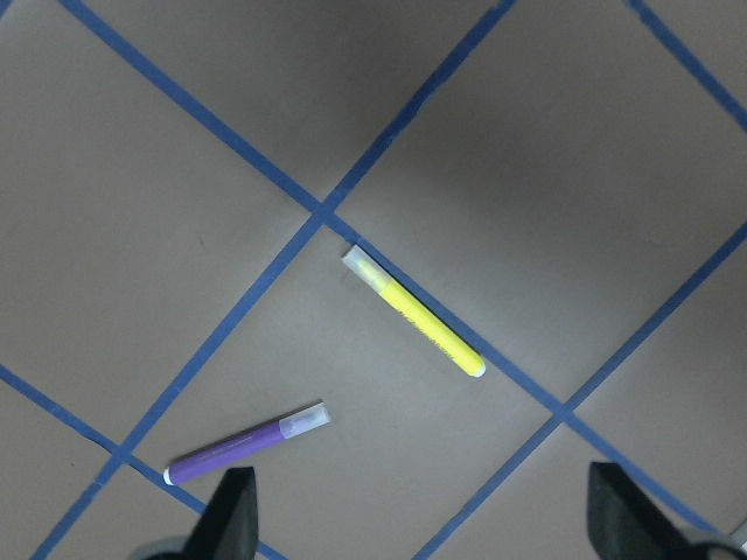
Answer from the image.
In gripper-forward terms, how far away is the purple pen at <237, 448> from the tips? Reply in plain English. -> Looking down the gripper's axis, the fingertips are behind the purple pen at <237, 448> by 22.8 centimeters.
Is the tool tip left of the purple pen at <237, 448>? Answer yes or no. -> No
